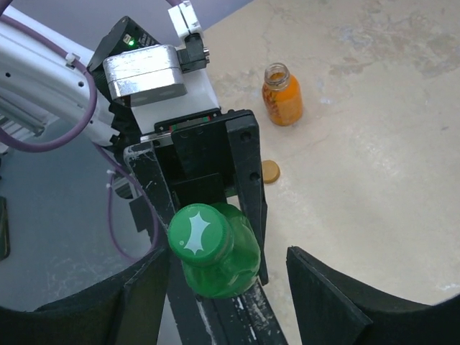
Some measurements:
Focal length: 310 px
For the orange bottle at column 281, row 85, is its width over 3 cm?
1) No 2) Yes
2

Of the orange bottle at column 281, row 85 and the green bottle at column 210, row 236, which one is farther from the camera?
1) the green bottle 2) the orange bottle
2

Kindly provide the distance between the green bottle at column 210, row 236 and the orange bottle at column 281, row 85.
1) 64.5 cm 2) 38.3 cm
2

